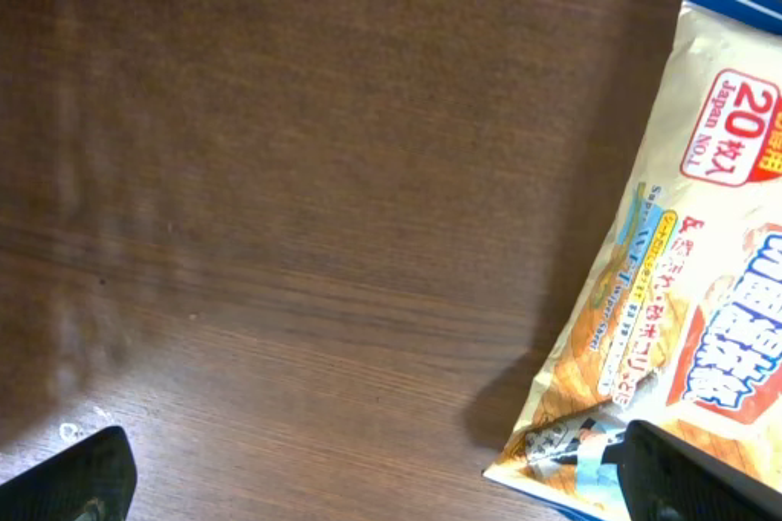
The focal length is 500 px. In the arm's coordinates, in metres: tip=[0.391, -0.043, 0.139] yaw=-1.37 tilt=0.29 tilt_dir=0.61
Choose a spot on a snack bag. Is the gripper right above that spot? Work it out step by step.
Snack bag: at (712, 343)
Where the gripper would land: (415, 290)
Error right in the picture ≈ 0.119 m
Error up in the picture ≈ -0.009 m
Picture right, in the arm's axes = (cos(yaw), sin(yaw)) = (cos(-1.37), sin(-1.37)) = (0.199, -0.980)
Picture up, in the arm's axes = (-sin(yaw), cos(yaw)) = (0.980, 0.199)
Move = error right × picture right + error up × picture up = 0.119 × (0.199, -0.980) + (-0.009) × (0.980, 0.199) = (0.015, -0.118) m
Goal = tip + move = (0.391, -0.043) + (0.015, -0.118) = (0.406, -0.161) m
Length of the move = √(0.015² + (-0.118)²) = 0.119 m
Lined up (within 0.02 m)? 0.119 ≥ 0.02, so no
